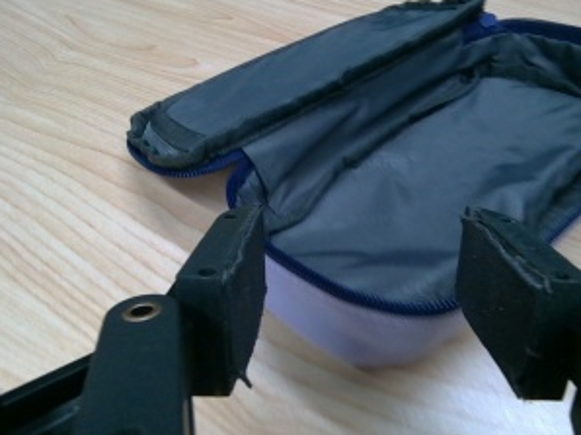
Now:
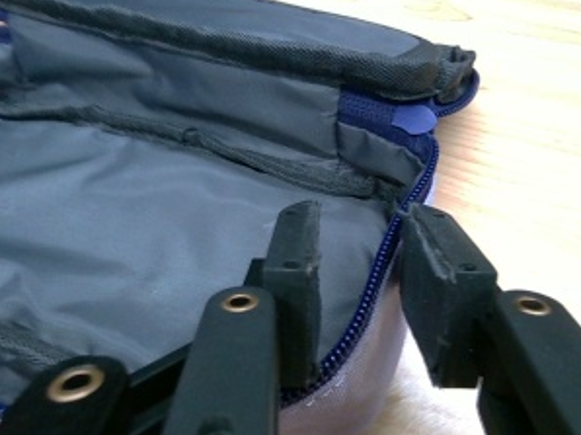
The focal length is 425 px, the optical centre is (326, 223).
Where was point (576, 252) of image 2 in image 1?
out of view
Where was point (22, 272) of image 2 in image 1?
hidden
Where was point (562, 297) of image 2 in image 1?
hidden
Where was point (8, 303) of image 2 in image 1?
hidden
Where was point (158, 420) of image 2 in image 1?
on the gripper
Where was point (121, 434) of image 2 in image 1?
on the gripper
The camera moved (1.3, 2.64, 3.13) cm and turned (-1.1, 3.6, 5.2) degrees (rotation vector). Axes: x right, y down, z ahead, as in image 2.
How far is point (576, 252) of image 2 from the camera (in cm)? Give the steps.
Match in image 1: out of view, so can't triangulate
Depth by eye ≈ 14.8 cm
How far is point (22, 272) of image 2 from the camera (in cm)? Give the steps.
Match in image 1: hidden, so can't triangulate
Depth by eye ≈ 12.7 cm
